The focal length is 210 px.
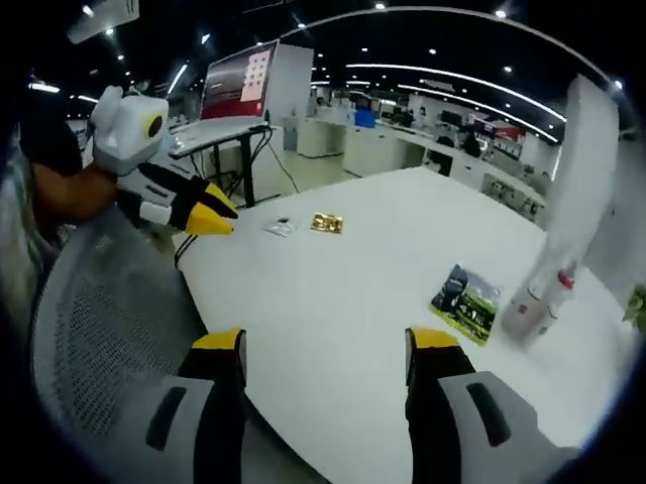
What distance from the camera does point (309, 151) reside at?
11.825 feet

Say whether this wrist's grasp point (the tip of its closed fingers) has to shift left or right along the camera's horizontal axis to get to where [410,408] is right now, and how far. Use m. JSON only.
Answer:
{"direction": "right", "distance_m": 0.024}

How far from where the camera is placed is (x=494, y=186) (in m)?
3.064

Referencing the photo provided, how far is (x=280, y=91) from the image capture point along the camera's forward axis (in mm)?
3636

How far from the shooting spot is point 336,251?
1.233ft

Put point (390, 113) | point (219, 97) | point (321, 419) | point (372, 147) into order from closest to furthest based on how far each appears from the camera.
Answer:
point (321, 419), point (219, 97), point (372, 147), point (390, 113)

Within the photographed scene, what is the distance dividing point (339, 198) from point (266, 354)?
1.442 feet

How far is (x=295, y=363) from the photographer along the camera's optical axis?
20.5 cm

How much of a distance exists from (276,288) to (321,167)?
10.561 ft

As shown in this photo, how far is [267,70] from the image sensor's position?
1.288 ft

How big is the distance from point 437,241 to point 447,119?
5.691m

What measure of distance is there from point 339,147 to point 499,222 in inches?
145.29

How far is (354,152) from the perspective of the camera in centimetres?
292.8

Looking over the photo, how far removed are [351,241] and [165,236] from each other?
172.8 centimetres

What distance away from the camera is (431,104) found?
4294mm

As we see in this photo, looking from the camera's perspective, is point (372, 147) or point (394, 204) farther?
point (372, 147)

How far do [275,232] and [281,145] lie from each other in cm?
182.2

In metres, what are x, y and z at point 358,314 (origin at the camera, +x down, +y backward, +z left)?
(0.101, -0.270, -0.045)

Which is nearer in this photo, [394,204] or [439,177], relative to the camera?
[394,204]

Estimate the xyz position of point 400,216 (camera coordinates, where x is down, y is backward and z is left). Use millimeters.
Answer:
(-56, -515, -190)

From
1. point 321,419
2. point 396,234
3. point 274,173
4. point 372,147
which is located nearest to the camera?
point 321,419

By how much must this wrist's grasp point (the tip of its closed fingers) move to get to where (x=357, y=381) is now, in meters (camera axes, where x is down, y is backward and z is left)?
(0.100, -0.065, -0.025)

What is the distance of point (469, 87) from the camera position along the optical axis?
3394mm

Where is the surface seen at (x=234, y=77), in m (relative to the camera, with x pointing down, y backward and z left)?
(-0.468, -0.447, 0.261)

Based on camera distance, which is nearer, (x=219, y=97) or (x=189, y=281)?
(x=189, y=281)

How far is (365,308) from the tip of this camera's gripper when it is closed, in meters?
0.163

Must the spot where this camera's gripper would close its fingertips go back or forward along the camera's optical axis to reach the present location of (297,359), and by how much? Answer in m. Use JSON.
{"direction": "forward", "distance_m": 0.082}
